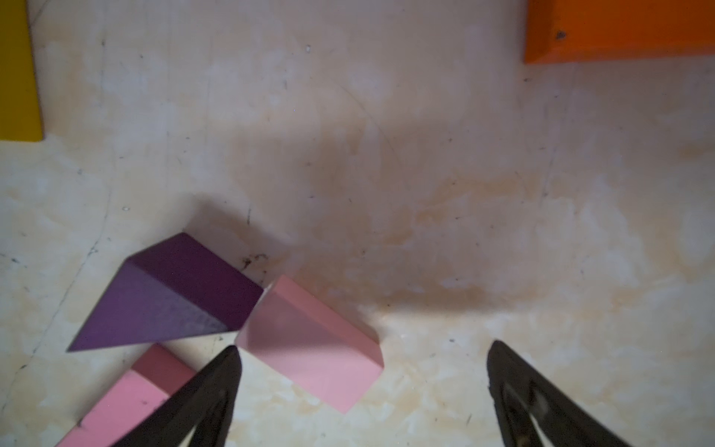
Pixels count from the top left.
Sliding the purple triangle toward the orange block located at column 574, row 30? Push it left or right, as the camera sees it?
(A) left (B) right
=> (B)
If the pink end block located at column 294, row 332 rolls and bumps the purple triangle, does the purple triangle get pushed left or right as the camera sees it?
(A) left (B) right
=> (A)
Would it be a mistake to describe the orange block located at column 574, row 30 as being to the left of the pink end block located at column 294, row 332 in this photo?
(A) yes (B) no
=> (A)
